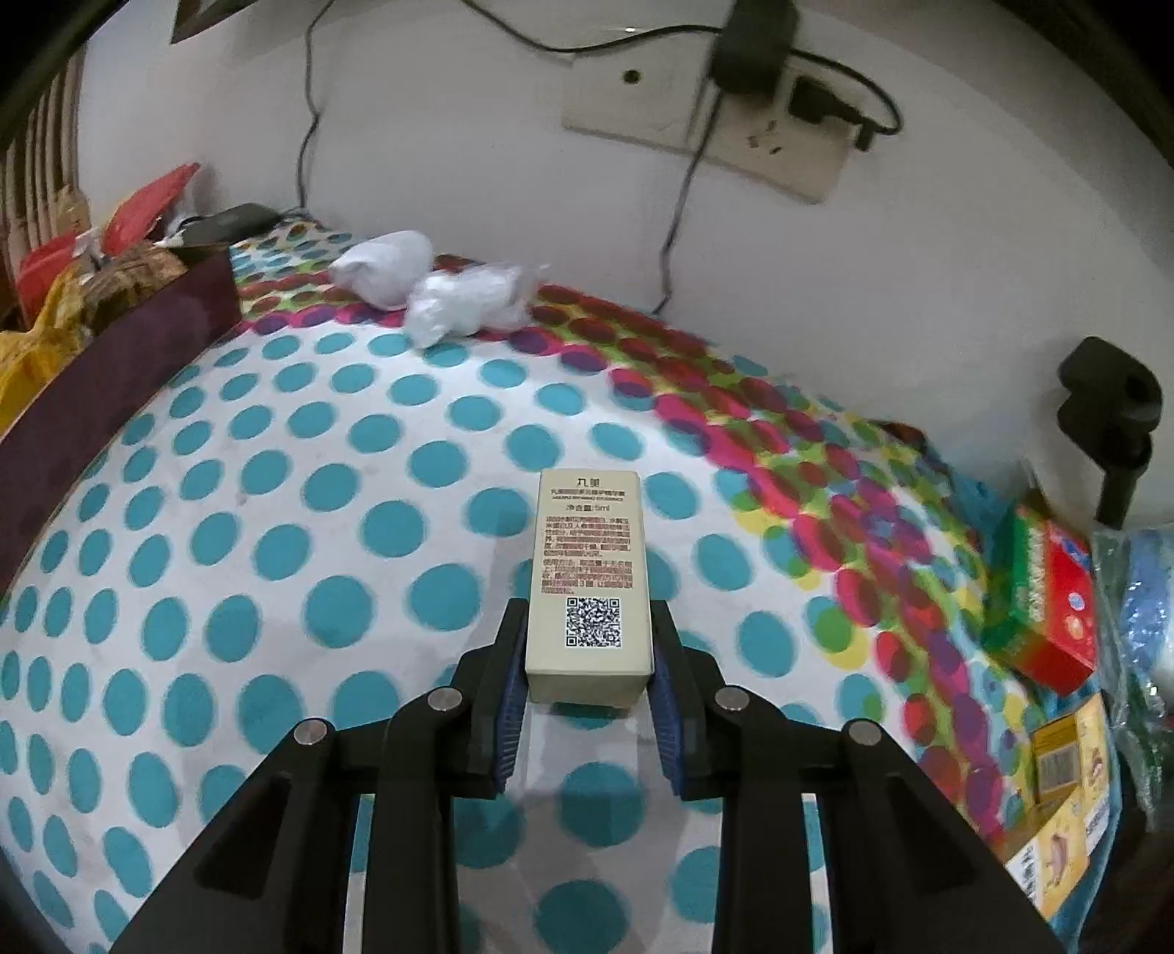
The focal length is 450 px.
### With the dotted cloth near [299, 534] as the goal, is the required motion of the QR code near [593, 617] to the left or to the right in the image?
Left.

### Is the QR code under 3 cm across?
Yes.

